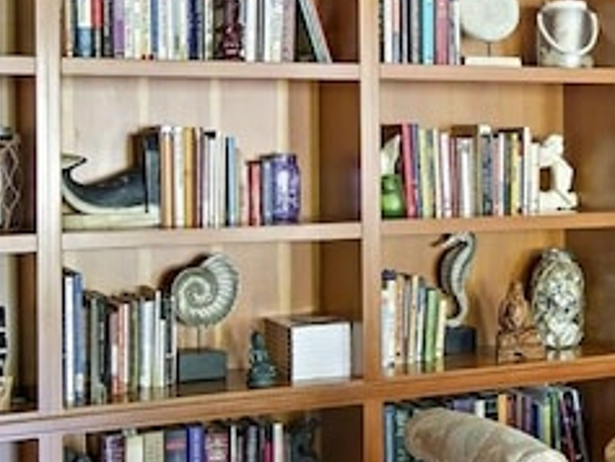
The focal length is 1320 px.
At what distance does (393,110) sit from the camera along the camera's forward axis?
10.6 feet

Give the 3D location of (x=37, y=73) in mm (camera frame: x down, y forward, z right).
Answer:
(-293, 2636, -505)

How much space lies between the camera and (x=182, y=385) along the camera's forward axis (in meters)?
2.88

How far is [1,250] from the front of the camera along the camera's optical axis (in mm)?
2619

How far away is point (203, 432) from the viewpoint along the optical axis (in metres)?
2.90

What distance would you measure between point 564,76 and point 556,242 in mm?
488

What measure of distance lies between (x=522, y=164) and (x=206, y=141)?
30.2 inches

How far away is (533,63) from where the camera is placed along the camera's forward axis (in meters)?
3.33

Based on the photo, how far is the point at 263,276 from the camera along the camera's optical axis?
3.10 meters

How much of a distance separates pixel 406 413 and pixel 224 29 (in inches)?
37.3

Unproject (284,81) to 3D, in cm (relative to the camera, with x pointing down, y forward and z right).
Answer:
(-34, 311, -5)

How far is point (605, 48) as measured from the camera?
3.18 m

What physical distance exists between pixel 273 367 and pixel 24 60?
2.71 ft

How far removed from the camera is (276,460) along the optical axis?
2.94 meters

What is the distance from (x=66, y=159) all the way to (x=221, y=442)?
683mm

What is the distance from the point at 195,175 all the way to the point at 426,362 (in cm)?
68

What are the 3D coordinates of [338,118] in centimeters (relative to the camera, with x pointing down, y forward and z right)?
(-25, 301, 7)

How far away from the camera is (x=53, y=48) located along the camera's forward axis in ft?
8.67
